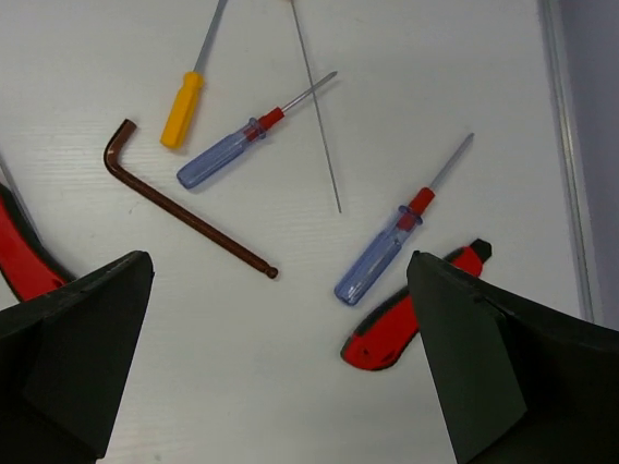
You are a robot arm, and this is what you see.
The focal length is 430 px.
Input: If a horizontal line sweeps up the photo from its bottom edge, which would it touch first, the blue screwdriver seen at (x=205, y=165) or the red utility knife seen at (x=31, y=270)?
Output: the red utility knife
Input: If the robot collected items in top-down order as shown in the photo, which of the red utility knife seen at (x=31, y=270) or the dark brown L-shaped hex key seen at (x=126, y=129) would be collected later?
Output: the red utility knife
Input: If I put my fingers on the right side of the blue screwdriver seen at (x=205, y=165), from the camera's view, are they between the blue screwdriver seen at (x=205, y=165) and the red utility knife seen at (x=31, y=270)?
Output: no
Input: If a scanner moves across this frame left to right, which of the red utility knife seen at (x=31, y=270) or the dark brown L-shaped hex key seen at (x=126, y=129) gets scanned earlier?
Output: the red utility knife
